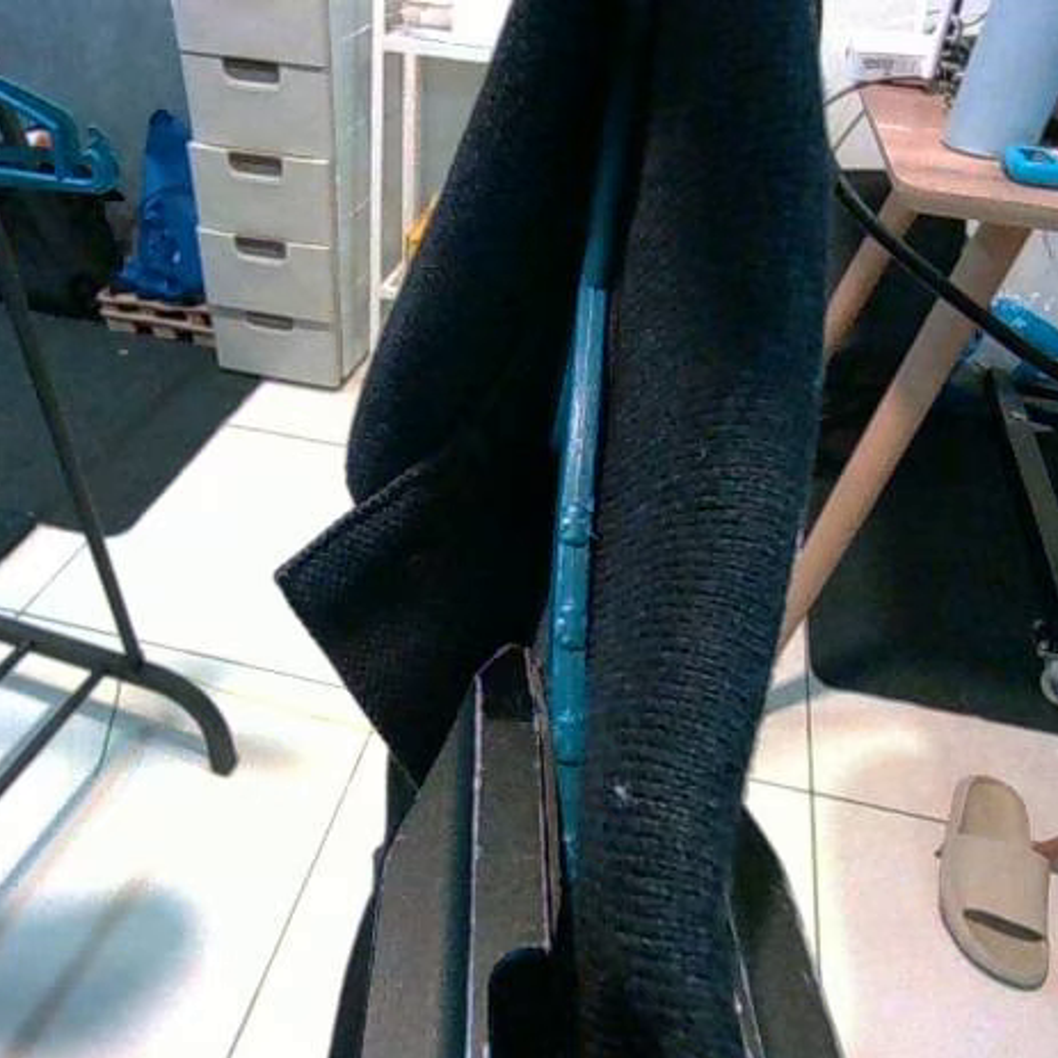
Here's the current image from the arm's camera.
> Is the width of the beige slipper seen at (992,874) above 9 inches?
No
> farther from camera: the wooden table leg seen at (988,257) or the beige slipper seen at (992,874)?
I'd go with the beige slipper.
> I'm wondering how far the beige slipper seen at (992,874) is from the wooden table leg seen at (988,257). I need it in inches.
~25.4 inches
